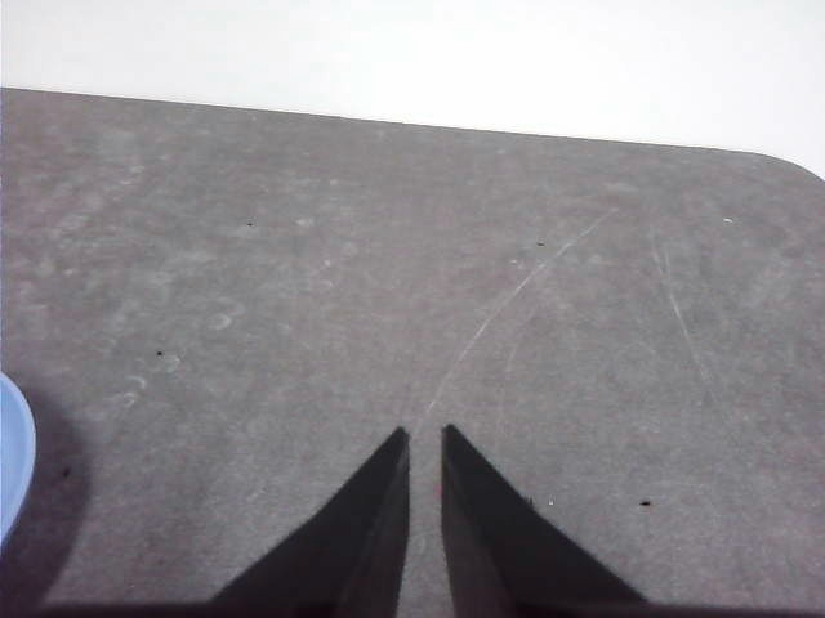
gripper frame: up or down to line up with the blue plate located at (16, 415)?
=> down
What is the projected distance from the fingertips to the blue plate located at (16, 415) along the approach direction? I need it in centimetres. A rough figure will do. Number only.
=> 10
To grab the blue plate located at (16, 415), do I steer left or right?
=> left
